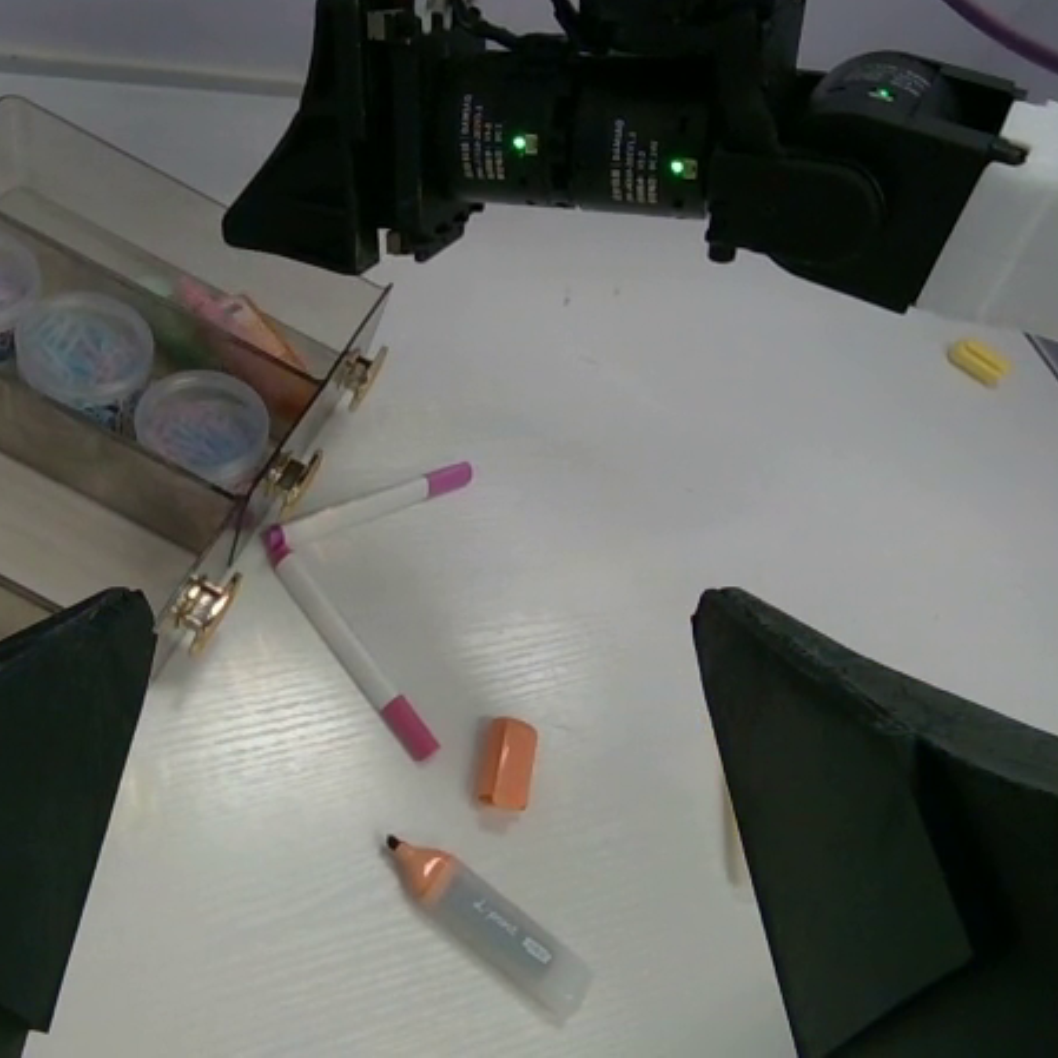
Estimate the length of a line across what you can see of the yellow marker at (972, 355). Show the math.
True span ~ 4.5 cm
Edge pixels: (955, 344), (1002, 376)
Span in the image = sqrt((1002 - 955)**2 + (376 - 344)**2) = 57 px
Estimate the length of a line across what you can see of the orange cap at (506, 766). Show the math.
True span ~ 4.0 cm
Edge pixels: (500, 806), (513, 720)
Span in the image = sqrt((513 - 500)**2 + (806 - 720)**2) = 87 px
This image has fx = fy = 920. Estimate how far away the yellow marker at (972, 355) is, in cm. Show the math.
Depth = focal length * true span / span in the image = 920 * 4.5 / 57 = 72.6 cm
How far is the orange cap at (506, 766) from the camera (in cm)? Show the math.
Depth = focal length * true span / span in the image = 920 * 4.0 / 87 = 42.3 cm
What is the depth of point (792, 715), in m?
0.109
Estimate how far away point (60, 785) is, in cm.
11.8
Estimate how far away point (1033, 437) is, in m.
0.715
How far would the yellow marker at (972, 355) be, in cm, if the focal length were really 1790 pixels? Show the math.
Depth = focal length * true span / span in the image = 1790 * 4.5 / 57 = 141.3 cm
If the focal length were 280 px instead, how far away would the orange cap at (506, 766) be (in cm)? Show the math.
Depth = focal length * true span / span in the image = 280 * 4.0 / 87 = 12.9 cm
